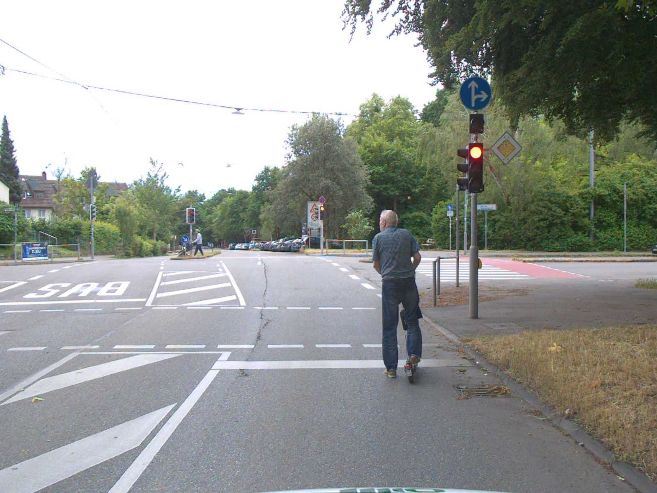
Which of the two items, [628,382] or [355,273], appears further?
[355,273]

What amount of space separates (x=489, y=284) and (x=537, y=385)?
565 inches

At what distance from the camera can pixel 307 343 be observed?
9.81 meters

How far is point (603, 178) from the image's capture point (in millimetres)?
43042

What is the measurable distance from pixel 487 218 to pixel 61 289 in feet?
100

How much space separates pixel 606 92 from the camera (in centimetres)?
1568

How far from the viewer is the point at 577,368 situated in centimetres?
650

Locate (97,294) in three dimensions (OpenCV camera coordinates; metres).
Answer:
(-5.87, 1.16, 17.21)

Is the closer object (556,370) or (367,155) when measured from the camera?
(556,370)

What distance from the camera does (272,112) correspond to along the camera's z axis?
2811 cm

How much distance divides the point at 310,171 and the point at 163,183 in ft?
55.0

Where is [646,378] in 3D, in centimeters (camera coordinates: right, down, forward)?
(287, 114, 587)

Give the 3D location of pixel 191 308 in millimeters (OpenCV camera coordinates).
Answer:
(-2853, 1241, 14045)

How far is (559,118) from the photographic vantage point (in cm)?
2019

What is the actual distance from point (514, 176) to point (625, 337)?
3505cm

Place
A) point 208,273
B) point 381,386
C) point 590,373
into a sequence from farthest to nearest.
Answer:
1. point 208,273
2. point 381,386
3. point 590,373

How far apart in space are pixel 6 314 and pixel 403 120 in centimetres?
6092

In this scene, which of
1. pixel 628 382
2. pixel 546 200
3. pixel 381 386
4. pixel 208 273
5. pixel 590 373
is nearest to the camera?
pixel 628 382

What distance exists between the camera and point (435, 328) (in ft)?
37.4

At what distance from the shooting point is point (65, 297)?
665 inches

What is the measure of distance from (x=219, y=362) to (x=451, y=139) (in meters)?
39.3

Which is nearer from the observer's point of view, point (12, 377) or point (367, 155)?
point (12, 377)

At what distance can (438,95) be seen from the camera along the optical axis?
16.2 metres
